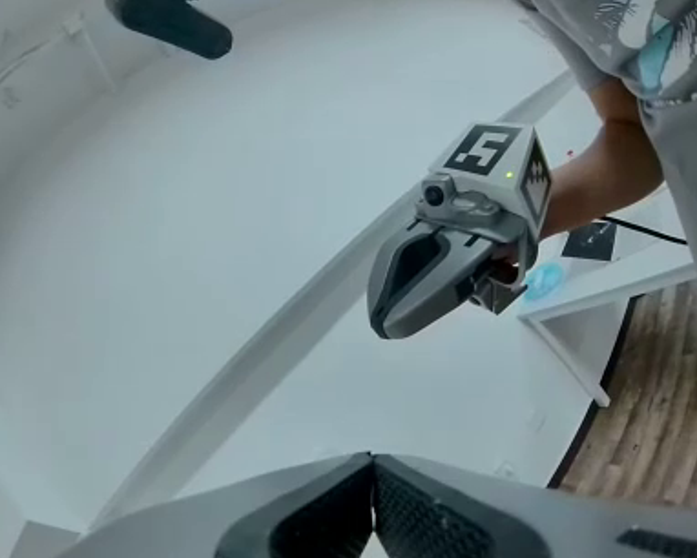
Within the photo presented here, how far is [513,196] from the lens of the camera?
0.182 m

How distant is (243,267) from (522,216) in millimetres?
790

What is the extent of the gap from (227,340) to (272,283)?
218 mm

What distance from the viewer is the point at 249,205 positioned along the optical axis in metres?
0.889

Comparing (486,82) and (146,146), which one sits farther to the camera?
(486,82)

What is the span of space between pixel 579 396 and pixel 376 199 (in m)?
1.285

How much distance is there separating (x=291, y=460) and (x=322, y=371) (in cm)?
33.6

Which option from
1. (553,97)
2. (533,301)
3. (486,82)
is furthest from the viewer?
(553,97)

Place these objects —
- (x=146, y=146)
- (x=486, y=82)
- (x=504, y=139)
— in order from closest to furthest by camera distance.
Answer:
1. (x=504, y=139)
2. (x=146, y=146)
3. (x=486, y=82)

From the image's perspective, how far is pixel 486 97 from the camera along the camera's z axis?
122.4 cm

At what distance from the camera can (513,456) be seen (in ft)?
2.815

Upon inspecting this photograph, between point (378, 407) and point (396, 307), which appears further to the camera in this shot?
point (378, 407)

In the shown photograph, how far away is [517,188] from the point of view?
0.583 feet

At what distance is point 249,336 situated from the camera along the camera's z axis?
790 mm

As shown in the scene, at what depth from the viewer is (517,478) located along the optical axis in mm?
827

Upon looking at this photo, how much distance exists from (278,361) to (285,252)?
38.1 cm

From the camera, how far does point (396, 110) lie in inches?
42.96

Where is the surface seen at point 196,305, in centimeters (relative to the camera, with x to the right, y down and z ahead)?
(-46.1, 7.1, 78.5)

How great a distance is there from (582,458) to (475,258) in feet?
4.593

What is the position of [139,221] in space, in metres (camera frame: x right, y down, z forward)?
(-0.705, -0.209, 0.829)

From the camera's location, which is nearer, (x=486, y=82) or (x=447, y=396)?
(x=447, y=396)

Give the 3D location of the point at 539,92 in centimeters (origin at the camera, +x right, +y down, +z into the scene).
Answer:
(115.6, -122.6, 135.8)

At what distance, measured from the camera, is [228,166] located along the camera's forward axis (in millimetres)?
918
